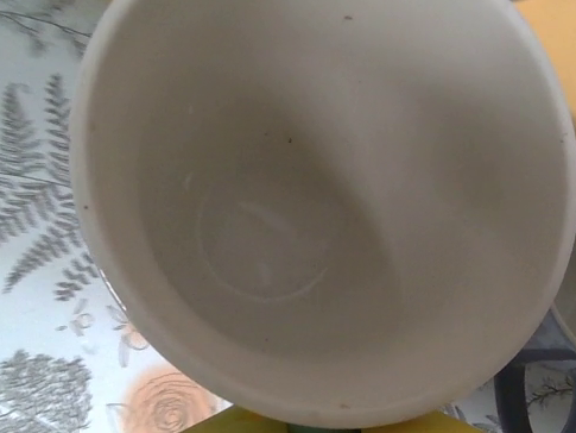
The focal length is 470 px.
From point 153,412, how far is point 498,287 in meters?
0.17

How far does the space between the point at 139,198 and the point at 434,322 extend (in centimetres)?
6.0

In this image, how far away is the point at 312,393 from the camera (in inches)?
2.65

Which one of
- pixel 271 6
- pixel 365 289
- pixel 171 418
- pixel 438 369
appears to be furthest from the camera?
pixel 171 418

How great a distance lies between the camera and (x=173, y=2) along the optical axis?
78 mm

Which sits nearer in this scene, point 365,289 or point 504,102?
point 504,102

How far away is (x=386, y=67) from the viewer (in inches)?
4.14

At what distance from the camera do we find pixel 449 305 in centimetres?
8.9

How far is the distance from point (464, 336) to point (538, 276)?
15 mm

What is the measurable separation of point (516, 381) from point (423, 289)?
130mm

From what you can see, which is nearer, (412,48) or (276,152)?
(412,48)

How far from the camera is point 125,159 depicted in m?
0.08

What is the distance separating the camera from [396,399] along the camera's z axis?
6.5cm

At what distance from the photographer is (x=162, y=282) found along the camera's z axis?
7.3cm

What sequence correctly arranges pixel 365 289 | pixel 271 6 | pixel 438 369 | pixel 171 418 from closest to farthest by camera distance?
pixel 438 369
pixel 271 6
pixel 365 289
pixel 171 418

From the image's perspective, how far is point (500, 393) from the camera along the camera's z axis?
7.65 inches

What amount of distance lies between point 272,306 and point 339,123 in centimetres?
5.3

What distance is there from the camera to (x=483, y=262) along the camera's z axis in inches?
3.45

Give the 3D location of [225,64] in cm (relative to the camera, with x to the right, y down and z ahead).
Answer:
(-1.3, -3.2, 10.2)

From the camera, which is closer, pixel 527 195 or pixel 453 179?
pixel 527 195

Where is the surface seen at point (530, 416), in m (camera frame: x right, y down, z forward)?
(0.119, 0.098, 0.215)

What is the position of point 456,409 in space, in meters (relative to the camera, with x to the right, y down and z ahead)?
(0.081, 0.092, 0.213)

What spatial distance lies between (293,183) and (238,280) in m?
0.03
